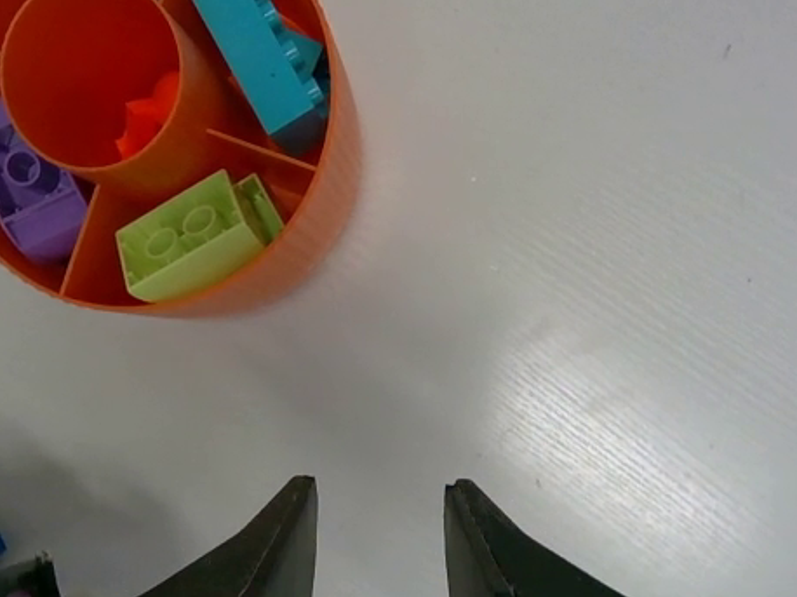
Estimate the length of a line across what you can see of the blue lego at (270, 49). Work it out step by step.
Physical size: about 2.6 cm
Endpoints: (232, 71), (297, 34)
Apparent size = sqrt((297 - 232)^2 + (71 - 34)^2) = 75 px
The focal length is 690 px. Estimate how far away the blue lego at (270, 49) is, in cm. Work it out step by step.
Depth = focal length * physical size / apparent size = 690 * 2.6 / 75 = 23.9 cm
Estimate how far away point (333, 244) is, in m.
0.320
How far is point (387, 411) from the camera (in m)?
0.326
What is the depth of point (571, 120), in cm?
31.2
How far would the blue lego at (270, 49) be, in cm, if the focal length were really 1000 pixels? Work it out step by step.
Depth = focal length * physical size / apparent size = 1000 * 2.6 / 75 = 34.7 cm
